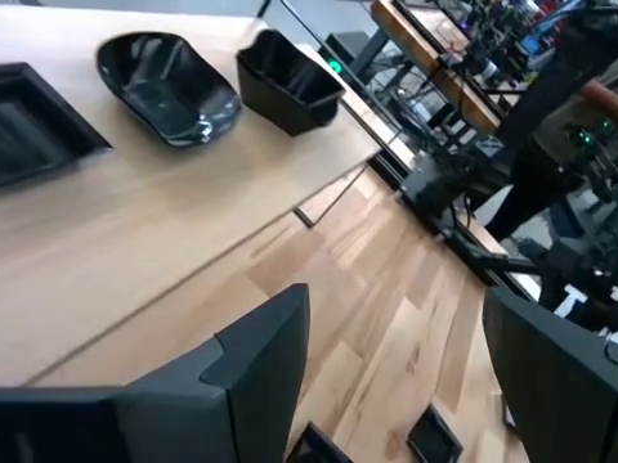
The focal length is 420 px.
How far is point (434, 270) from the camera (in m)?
0.703
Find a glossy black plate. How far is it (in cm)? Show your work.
Pixel: (160, 77)
Opposite edges: (119, 36), (219, 136)
Span in pixels = sqrt((219 - 119)^2 + (136 - 36)^2) = 141 px
Actual span: about 8.6 cm
Depth = focal length * actual span / span in pixels = 420 * 8.6 / 141 = 25.6 cm
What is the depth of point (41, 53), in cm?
24.2
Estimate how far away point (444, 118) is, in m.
2.890
